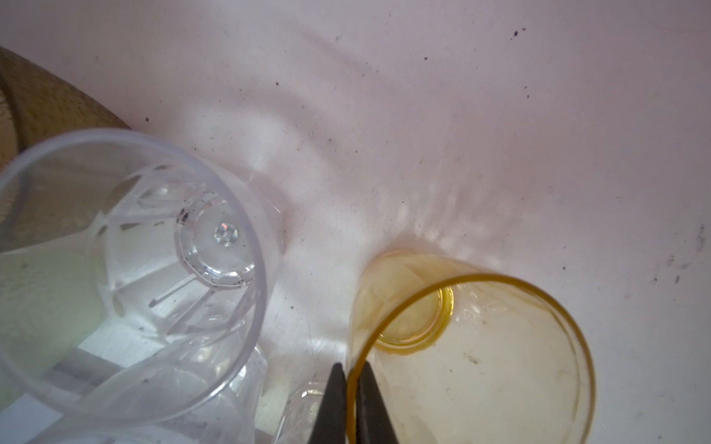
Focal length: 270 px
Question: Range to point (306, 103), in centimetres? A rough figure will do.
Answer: ~16 cm

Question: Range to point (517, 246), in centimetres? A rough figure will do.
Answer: ~18 cm

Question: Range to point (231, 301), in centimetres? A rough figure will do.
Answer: ~17 cm

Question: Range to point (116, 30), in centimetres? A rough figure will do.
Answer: ~15 cm

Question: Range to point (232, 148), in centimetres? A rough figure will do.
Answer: ~16 cm

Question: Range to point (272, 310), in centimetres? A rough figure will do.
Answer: ~17 cm

